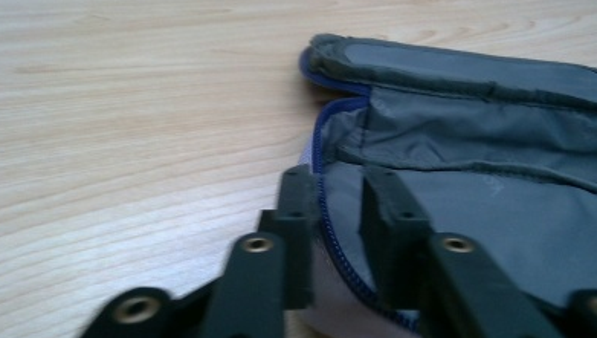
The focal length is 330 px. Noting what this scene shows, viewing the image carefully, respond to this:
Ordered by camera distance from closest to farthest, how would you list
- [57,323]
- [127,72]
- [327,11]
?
[57,323] < [127,72] < [327,11]

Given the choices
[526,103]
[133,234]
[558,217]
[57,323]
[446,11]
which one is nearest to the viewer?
[57,323]

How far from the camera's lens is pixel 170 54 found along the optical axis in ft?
0.758

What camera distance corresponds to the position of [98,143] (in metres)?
0.176

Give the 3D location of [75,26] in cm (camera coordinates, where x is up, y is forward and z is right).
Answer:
(10.2, 24.1, -16.0)

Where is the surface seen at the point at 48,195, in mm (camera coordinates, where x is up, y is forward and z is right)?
(-12, 154, -116)

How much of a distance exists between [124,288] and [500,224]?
0.578ft

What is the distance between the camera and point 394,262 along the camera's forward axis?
0.077 metres

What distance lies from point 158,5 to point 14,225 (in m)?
0.202

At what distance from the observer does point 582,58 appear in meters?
0.284

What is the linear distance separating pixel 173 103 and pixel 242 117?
0.043 meters

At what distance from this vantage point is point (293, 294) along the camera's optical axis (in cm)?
7.9

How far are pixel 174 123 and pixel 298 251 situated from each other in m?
0.140

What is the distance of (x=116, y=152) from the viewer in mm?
173

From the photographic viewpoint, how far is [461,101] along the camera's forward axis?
0.193 meters

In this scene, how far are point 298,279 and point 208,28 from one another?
23.4cm

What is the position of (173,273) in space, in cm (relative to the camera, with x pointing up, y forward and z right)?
(-4.3, 13.7, -5.2)

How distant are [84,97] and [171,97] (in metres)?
0.049

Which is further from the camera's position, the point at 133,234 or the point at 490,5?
the point at 490,5

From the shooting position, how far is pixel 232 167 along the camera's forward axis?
6.86 inches

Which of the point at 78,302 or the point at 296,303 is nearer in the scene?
the point at 296,303

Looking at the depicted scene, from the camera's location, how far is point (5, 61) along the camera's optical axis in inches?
8.25

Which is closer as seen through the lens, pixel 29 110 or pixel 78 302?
pixel 78 302
